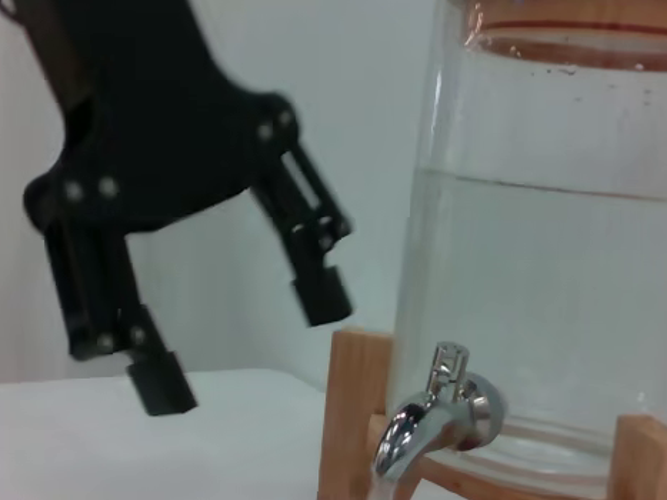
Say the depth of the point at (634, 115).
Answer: It's roughly 34.5cm from the lens.
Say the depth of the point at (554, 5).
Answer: It's roughly 34.0cm from the lens.
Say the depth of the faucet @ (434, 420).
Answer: It's roughly 33.9cm from the lens.
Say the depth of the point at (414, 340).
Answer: It's roughly 38.8cm from the lens.
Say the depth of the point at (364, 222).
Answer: It's roughly 75.7cm from the lens.
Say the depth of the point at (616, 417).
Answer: It's roughly 35.9cm from the lens.
